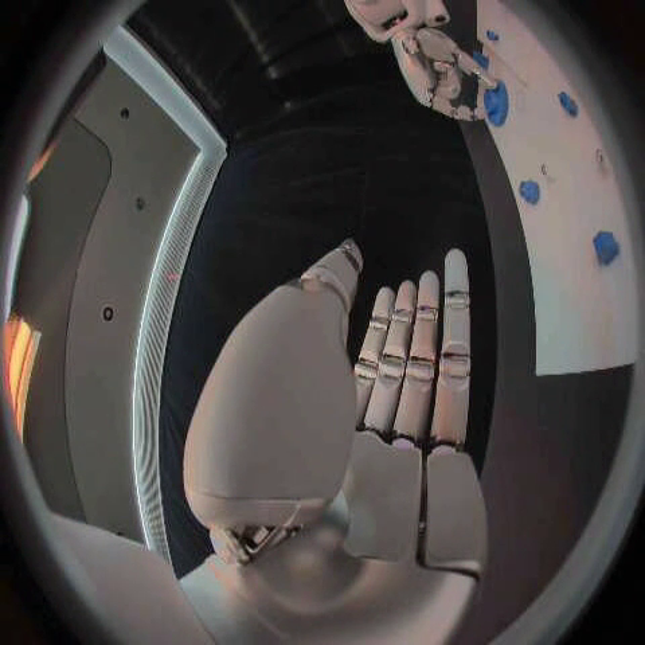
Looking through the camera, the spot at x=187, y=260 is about 101.0 centimetres away.
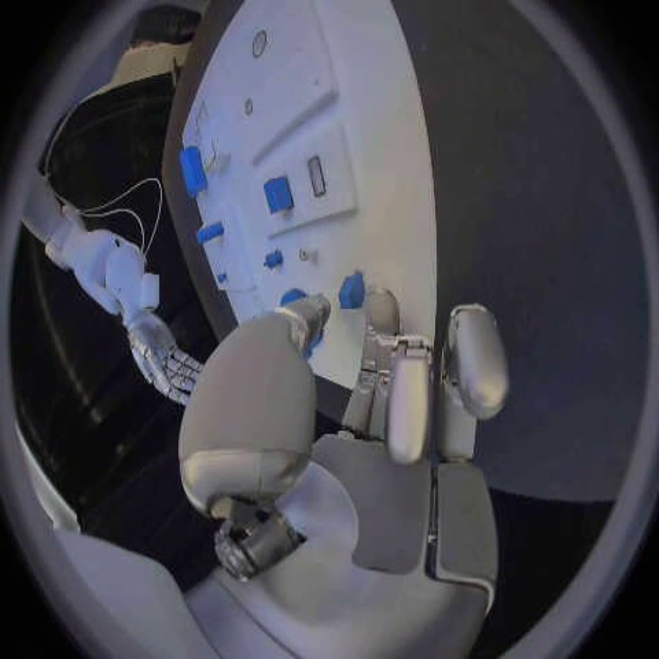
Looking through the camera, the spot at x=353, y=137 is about 9.6 centimetres away.
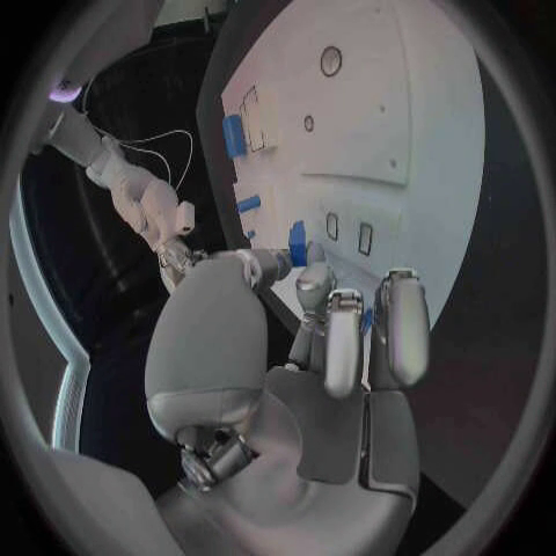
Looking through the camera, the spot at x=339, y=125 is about 9.6 centimetres away.
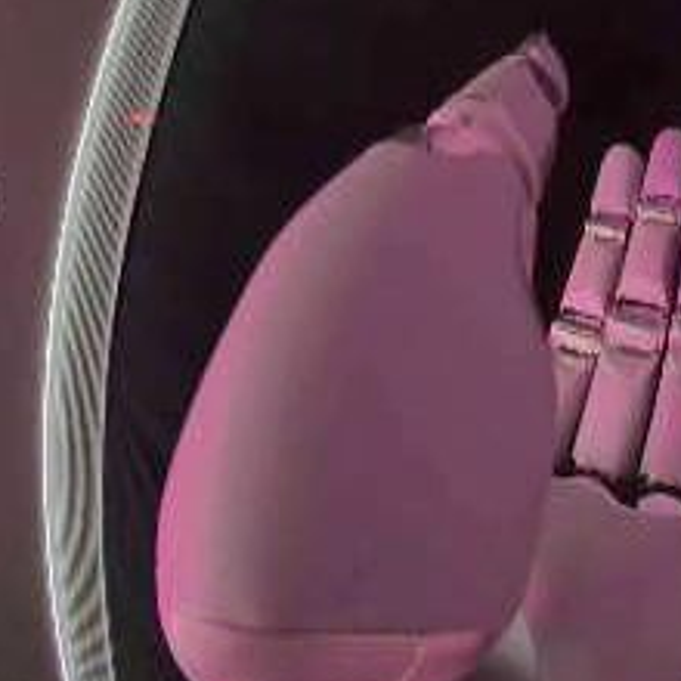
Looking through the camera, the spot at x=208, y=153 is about 98.3 centimetres away.
